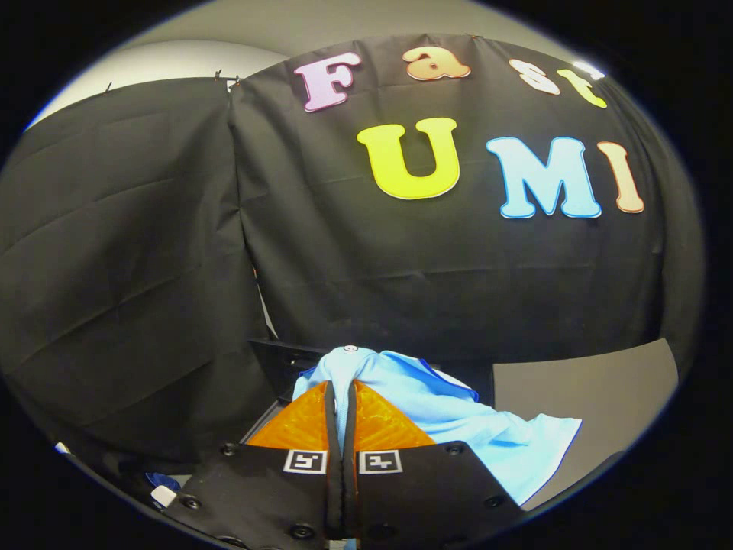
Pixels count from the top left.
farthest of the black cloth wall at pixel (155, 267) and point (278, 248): point (278, 248)
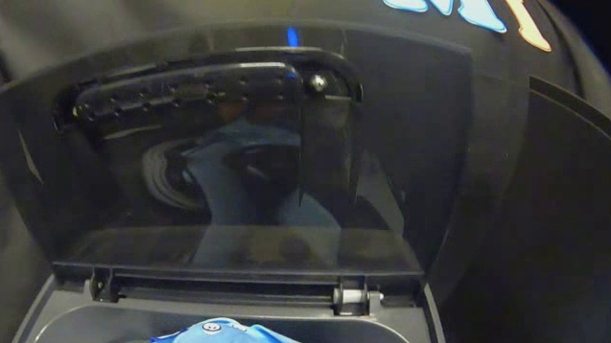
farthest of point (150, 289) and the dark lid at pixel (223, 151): point (150, 289)
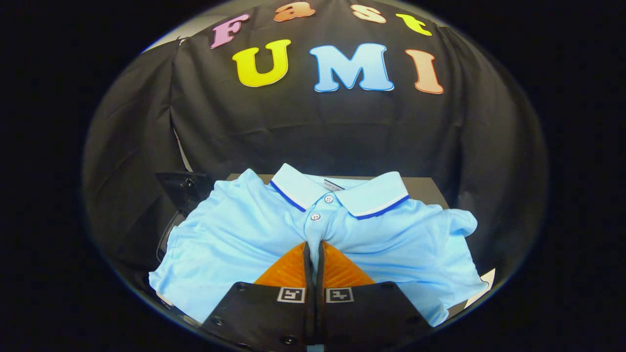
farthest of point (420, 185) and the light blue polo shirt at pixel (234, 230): point (420, 185)
